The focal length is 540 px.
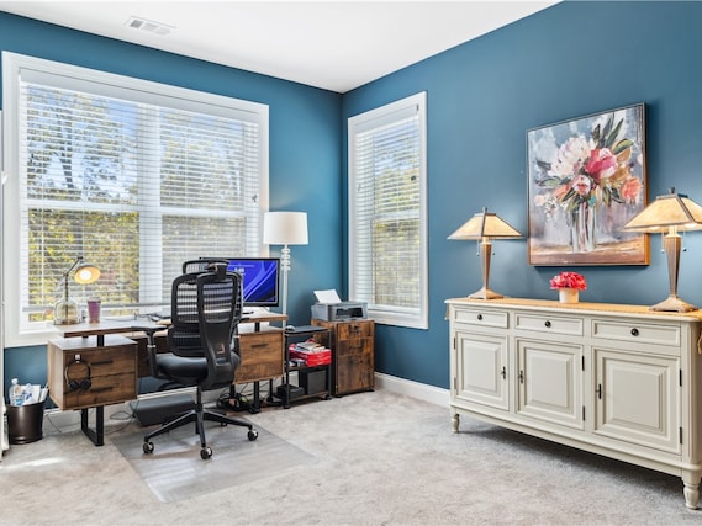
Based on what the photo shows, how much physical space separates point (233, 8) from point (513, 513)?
3401 millimetres

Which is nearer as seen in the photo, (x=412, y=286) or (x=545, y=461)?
(x=545, y=461)

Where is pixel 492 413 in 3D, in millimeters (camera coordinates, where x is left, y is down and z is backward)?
(-884, 937, -3337)

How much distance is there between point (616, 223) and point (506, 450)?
1.50 metres

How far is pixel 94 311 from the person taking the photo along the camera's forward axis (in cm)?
363

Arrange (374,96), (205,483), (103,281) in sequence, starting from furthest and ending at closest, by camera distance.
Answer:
(374,96) → (103,281) → (205,483)

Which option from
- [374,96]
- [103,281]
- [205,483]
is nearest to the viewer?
[205,483]

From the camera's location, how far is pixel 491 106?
3942 millimetres

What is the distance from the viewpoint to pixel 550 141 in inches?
138

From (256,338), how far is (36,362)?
1478 millimetres

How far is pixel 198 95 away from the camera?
4434 mm

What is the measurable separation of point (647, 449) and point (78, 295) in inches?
145

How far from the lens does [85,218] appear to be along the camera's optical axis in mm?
3924

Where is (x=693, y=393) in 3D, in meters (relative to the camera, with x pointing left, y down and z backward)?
(-1.57, 0.60, -2.45)

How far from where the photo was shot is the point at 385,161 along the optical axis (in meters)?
4.89

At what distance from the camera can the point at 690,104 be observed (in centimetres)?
285

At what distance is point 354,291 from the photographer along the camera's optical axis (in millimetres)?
5199

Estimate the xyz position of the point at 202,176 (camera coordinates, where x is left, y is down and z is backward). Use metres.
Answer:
(1.24, -0.72, -4.51)

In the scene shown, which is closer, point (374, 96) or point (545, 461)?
point (545, 461)

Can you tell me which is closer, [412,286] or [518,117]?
[518,117]

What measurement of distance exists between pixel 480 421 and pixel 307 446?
4.14 feet

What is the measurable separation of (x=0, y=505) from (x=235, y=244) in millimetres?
2597

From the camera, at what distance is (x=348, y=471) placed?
2.91 m
